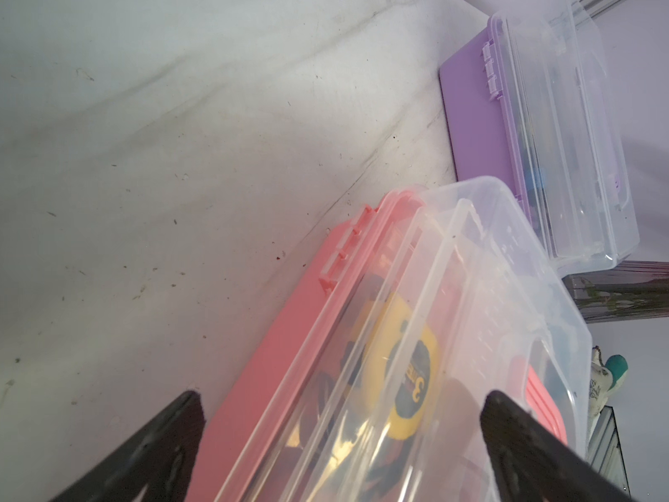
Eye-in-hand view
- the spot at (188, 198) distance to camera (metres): 0.17
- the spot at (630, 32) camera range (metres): 0.46
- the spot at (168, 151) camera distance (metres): 0.17
